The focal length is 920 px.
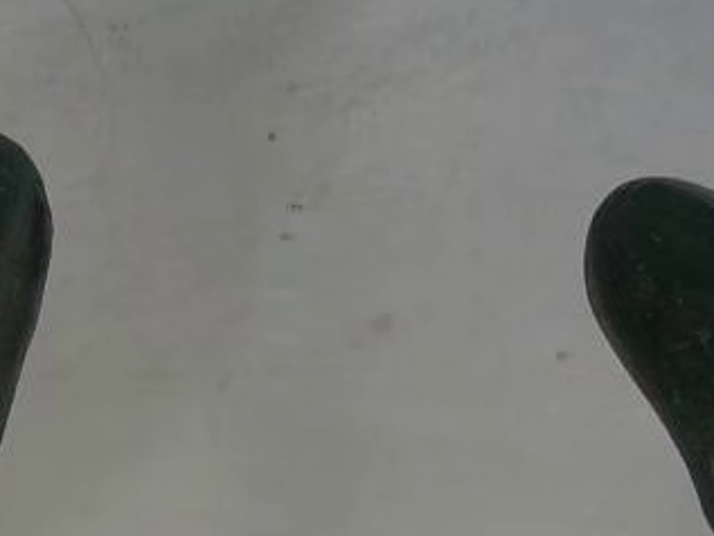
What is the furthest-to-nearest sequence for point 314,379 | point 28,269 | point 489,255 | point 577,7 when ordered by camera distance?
1. point 314,379
2. point 489,255
3. point 577,7
4. point 28,269

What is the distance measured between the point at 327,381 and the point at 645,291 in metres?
0.408

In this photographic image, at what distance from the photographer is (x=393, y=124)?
0.362 meters

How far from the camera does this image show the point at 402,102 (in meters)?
0.353

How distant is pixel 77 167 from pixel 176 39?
0.078m

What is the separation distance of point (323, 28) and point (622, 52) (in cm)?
11.1

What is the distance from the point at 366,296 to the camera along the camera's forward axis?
443 millimetres

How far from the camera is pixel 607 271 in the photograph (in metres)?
0.103

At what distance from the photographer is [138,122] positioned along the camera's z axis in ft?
1.154

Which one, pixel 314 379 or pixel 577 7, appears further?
pixel 314 379

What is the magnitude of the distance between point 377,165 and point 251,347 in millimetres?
139

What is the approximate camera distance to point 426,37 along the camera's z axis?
330 millimetres

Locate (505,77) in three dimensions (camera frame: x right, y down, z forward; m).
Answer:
(0.055, -0.072, 0.347)

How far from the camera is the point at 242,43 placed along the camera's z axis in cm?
32.7

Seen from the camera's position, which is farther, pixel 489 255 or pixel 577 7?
pixel 489 255

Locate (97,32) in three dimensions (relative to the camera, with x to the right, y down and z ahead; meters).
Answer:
(-0.093, -0.084, 0.318)

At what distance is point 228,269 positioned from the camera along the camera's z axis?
0.423 meters

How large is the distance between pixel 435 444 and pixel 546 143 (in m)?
0.234

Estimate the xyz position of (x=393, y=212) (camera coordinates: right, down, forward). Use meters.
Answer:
(0.015, -0.024, 0.400)

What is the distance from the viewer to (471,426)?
0.536 metres

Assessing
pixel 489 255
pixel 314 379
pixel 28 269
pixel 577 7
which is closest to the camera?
pixel 28 269

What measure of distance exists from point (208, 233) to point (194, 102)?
0.075m

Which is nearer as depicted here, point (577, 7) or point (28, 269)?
point (28, 269)
